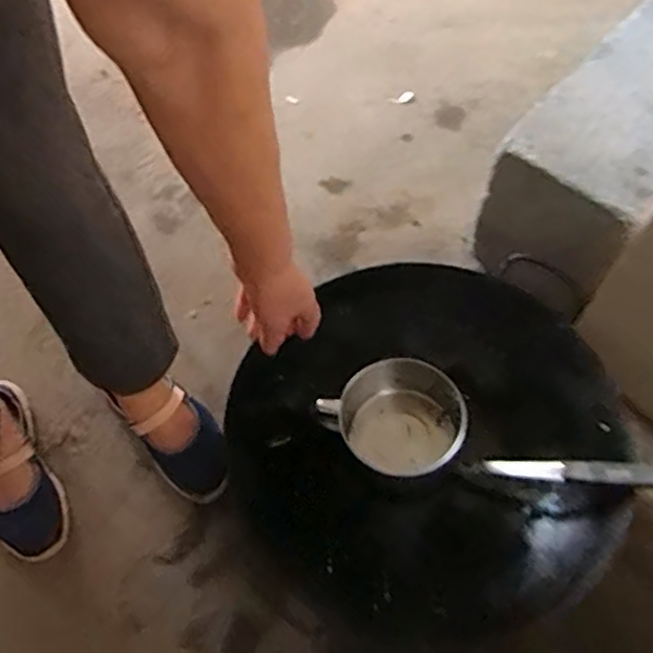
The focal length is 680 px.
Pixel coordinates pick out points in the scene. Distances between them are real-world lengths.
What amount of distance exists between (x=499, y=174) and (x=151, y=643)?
0.713 m

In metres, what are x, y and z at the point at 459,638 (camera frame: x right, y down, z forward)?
(0.153, 0.360, 0.787)

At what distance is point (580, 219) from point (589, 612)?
0.471 meters

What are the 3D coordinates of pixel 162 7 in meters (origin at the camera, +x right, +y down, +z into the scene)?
(-0.078, -0.151, 0.325)

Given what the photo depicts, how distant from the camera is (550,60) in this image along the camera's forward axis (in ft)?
4.325

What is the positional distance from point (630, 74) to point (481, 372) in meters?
0.439

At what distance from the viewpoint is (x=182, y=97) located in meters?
0.377

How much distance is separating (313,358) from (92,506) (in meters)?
0.345

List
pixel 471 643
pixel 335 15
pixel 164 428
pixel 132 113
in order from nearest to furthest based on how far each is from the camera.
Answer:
pixel 471 643
pixel 164 428
pixel 132 113
pixel 335 15

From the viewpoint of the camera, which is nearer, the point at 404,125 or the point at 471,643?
the point at 471,643

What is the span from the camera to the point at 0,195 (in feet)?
1.733

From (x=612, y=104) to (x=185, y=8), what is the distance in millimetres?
721

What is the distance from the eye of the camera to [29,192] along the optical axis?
51.9 cm

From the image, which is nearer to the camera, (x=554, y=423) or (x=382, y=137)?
(x=554, y=423)

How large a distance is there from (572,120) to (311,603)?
0.687 meters

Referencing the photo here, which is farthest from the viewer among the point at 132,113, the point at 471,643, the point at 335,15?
the point at 335,15

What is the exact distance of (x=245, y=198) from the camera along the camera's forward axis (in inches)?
17.94

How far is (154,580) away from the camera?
2.751 feet

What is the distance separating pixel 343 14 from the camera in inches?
55.51

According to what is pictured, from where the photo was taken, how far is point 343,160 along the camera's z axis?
117.5cm

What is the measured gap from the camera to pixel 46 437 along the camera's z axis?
36.48 inches

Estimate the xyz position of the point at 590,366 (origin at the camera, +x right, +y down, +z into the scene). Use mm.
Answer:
(325, 50, 853)

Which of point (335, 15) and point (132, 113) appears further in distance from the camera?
point (335, 15)
